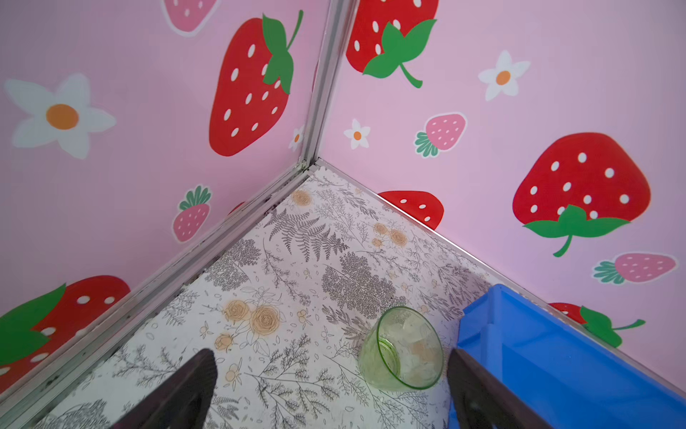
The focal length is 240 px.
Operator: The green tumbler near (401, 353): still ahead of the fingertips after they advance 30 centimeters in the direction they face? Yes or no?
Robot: No
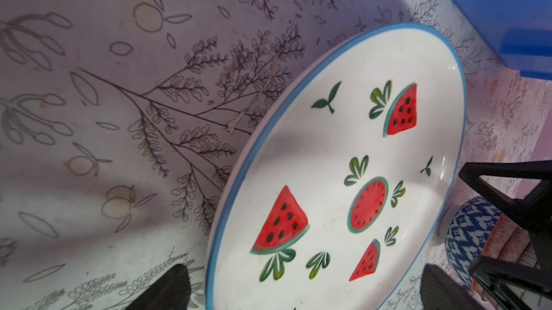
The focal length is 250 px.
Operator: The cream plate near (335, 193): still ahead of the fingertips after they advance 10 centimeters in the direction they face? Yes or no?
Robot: No
